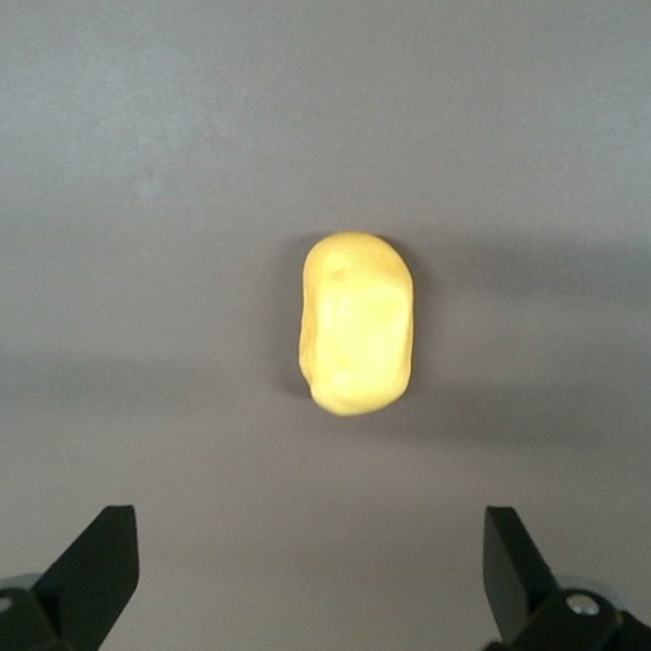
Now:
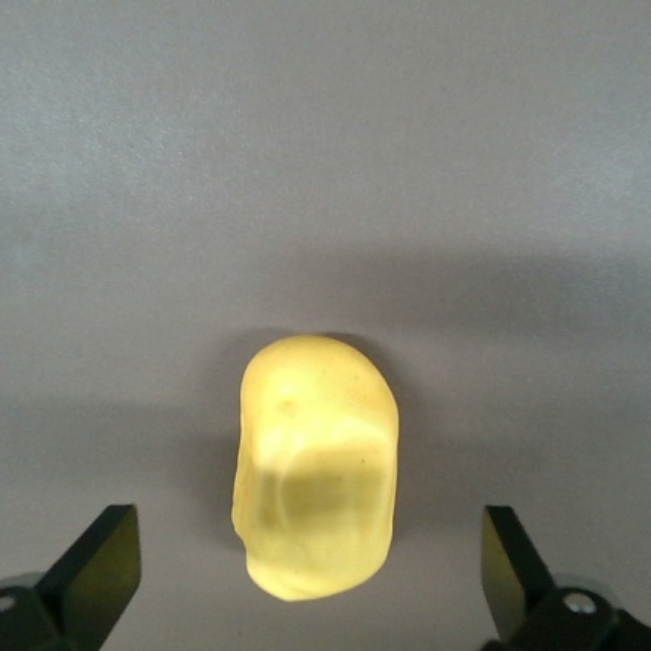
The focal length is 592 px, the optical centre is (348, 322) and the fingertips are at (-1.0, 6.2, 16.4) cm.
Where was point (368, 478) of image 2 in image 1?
[393, 325]
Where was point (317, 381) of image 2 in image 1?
[357, 257]
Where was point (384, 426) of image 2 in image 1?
[402, 287]
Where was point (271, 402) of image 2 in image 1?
[326, 272]
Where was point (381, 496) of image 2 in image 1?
[401, 339]
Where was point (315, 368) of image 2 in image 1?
[355, 249]
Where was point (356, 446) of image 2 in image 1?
[384, 300]
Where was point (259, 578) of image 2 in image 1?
[318, 396]
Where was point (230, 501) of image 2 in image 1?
[297, 352]
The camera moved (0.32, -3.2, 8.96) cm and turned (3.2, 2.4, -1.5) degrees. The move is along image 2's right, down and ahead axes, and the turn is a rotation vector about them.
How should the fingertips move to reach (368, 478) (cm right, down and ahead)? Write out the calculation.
Same point in image 1: (393, 325)
Lens distortion: small
Without the rotation = (393, 325) rotated by (-3.2, -2.4, 1.5) degrees = (368, 359)
Disparity in y = 359 - 478 = -119 px
Pixels from centre = 359 - 322 = 37 px
Depth = (focal length * move down - pixels from centre * move ahead) / disparity = (592 * (-3.2) - 37 * 8.96) / (-119) = (-1894.4 - 331.52) / (-119) = -2225.92 / (-119) = 18.7 cm
Right of the camera = (x - centre x) * depth / focal length = (368 - 348) * 18.7 / 592 = 0.6 cm
Down from the camera = (y - centre y) * depth / focal length = (478 - 322) * 18.7 / 592 = 4.9 cm
From the fingertips = (right, down, depth) - fingertips = (0.6, 4.9, 18.7) - (-1.0, 6.2, 16.4) = (1.6, -1.3, 2.3) cm
Would the fingertips close on that exact spot? no
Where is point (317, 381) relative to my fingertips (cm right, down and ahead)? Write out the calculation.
Same point in image 1: (357, 257)
Lens distortion: small
Without the rotation = (357, 257) rotated by (-3.2, -2.4, 1.5) degrees = (333, 290)
Disparity in y = 290 - 381 = -91 px
Pixels from centre = 290 - 322 = -32 px
Depth = (focal length * move down - pixels from centre * move ahead) / disparity = (592 * (-3.2) - (-32) * 8.96) / (-91) = (-1894.4 - (-286.72)) / (-91) = -1607.68 / (-91) = 17.7 cm
Right of the camera = (x - centre x) * depth / focal length = (317 - 348) * 17.7 / 592 = -0.9 cm
Down from the camera = (y - centre y) * depth / focal length = (381 - 322) * 17.7 / 592 = 1.8 cm
From the fingertips = (right, down, depth) - fingertips = (-0.9, 1.8, 17.7) - (-1.0, 6.2, 16.4) = (0.1, -4.4, 1.3) cm
Would the fingertips close on that exact spot? no
